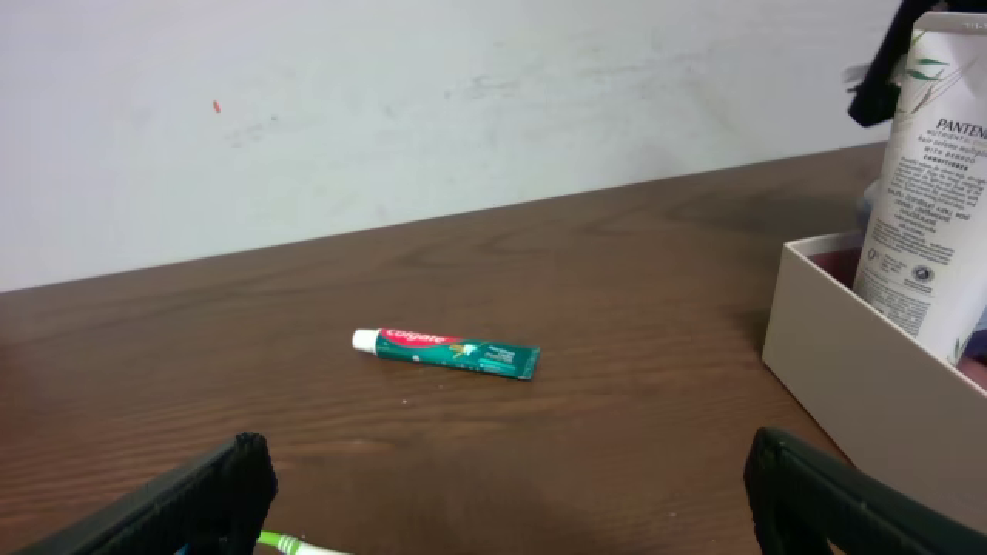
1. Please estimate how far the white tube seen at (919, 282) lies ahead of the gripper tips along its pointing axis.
13 centimeters
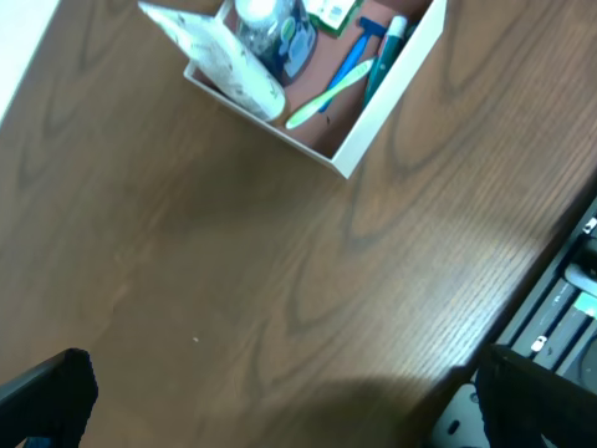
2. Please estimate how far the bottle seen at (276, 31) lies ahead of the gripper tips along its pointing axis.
36 centimeters
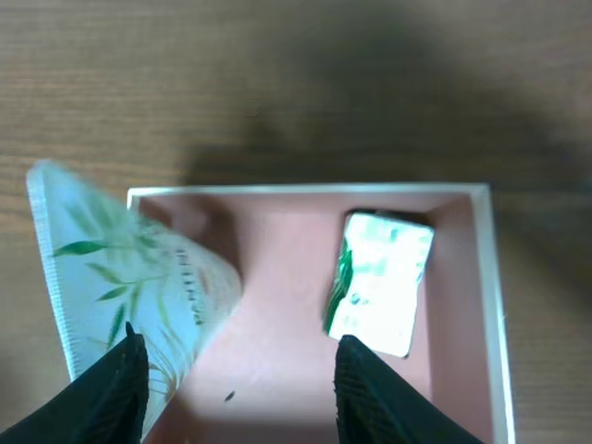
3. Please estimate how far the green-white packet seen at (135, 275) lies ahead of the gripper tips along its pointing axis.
4 centimeters
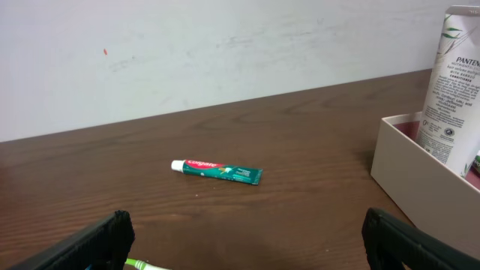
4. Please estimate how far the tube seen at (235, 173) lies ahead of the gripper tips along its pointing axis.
23 centimeters
